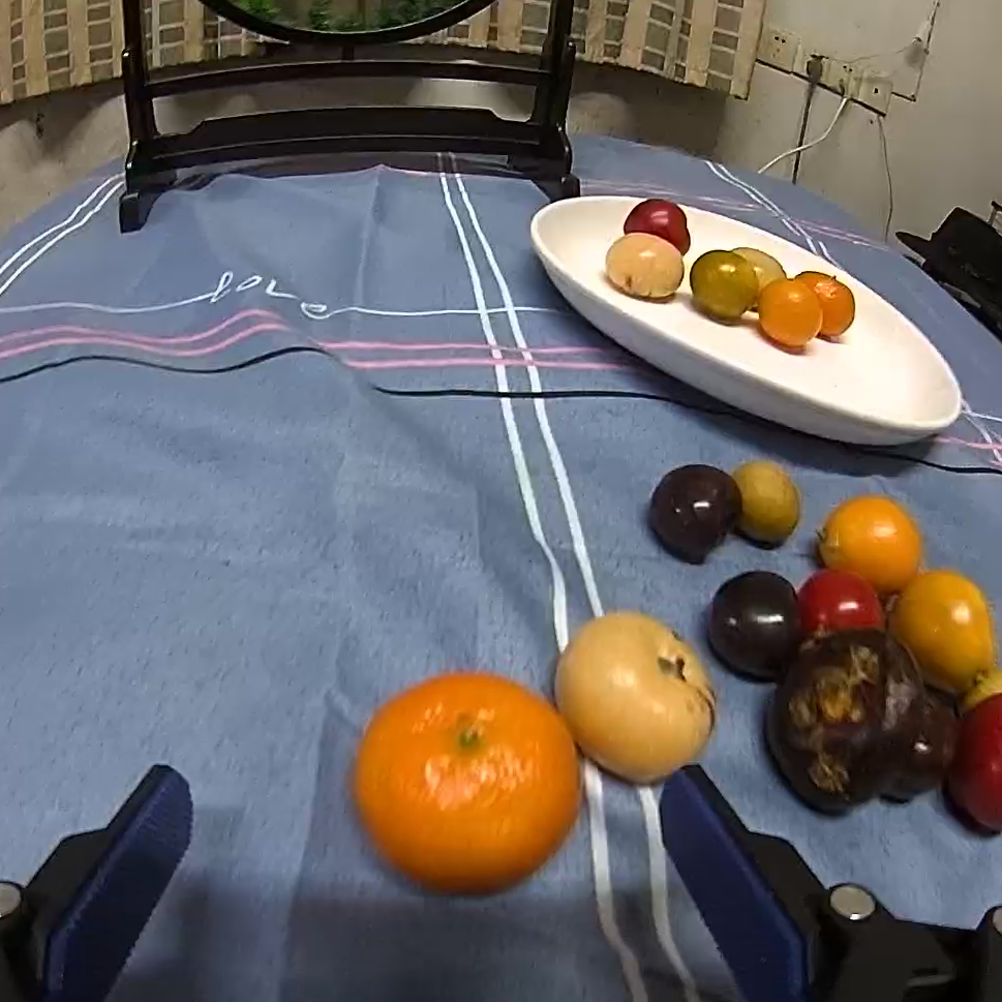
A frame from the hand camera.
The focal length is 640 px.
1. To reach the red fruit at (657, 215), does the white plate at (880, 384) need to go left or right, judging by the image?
left
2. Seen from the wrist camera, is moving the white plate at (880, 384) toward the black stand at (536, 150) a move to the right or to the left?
left
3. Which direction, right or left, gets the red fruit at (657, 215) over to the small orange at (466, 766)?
left
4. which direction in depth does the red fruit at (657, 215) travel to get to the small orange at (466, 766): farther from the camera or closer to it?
closer
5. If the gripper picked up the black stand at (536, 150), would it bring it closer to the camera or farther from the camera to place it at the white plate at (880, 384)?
closer
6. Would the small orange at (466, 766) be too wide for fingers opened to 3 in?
no
